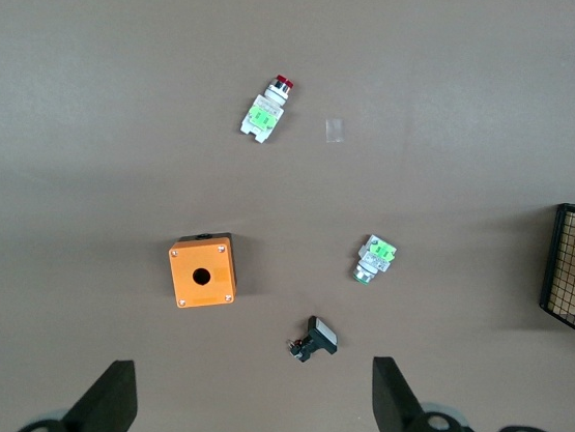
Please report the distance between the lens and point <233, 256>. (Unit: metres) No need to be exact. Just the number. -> 0.55
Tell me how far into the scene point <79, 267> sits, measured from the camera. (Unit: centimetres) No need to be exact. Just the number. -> 55
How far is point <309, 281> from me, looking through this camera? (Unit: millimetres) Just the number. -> 568
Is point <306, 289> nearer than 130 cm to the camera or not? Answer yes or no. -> yes
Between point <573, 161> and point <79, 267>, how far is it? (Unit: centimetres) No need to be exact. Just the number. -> 70
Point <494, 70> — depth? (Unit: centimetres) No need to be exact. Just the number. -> 52
